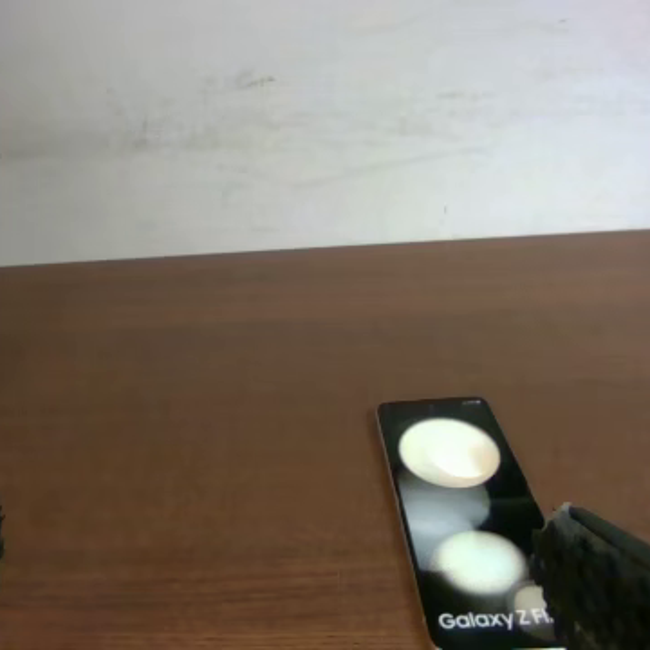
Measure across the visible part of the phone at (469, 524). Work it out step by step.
Real size ≈ 7.1 cm
Edges: (407, 540), (539, 508)
Size in pixels = √((539 − 407)² + (540 − 508)²) = 136 px
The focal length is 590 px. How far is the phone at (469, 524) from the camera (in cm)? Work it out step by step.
Depth = focal length × real size / size in pixels = 590 × 7.1 / 136 = 30.8 cm
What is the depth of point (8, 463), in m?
0.363
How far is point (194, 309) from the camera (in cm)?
52.2
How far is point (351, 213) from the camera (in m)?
0.601
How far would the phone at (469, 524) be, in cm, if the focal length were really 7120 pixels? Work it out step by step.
Depth = focal length × real size / size in pixels = 7120 × 7.1 / 136 = 371.7 cm
